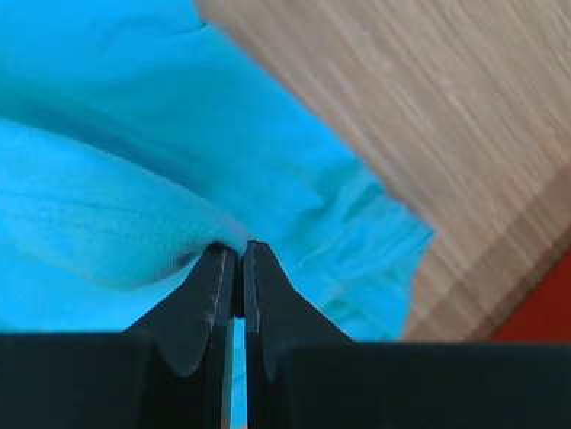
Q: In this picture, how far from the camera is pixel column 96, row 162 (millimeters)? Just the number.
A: 194
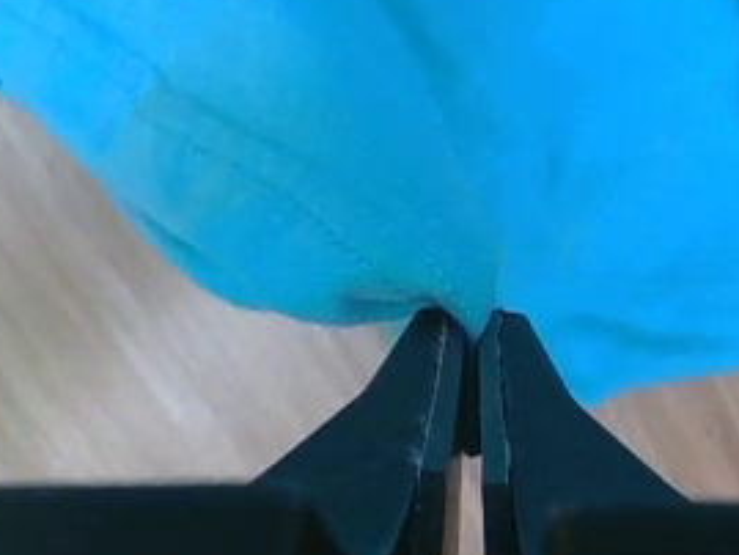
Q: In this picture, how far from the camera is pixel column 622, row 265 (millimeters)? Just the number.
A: 288
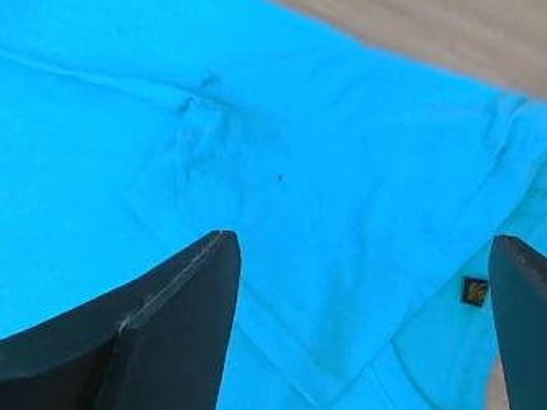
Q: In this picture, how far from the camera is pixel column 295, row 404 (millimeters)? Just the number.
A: 360
